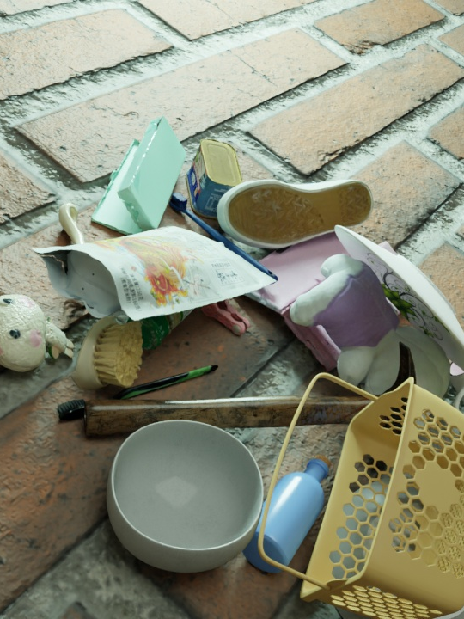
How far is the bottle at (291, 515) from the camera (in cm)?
73.0
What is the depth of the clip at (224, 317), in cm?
89.0
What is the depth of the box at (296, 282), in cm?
98.2
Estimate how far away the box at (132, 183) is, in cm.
99.6
